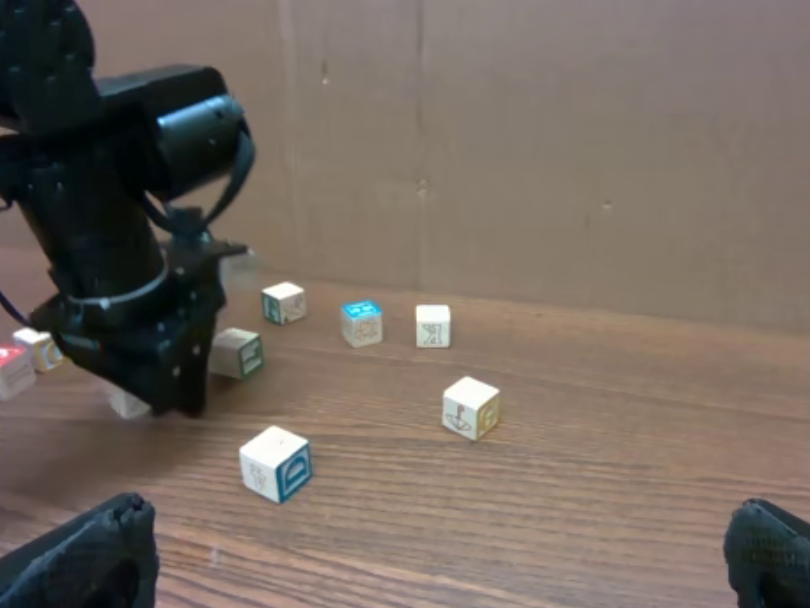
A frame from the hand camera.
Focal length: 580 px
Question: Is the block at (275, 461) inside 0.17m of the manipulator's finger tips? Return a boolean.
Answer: False

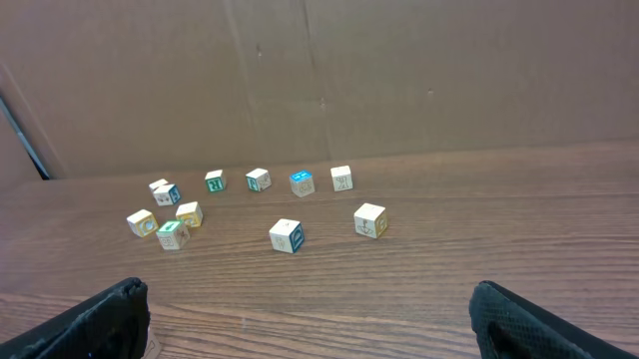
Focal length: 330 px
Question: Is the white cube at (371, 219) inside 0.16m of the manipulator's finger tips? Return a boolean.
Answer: False

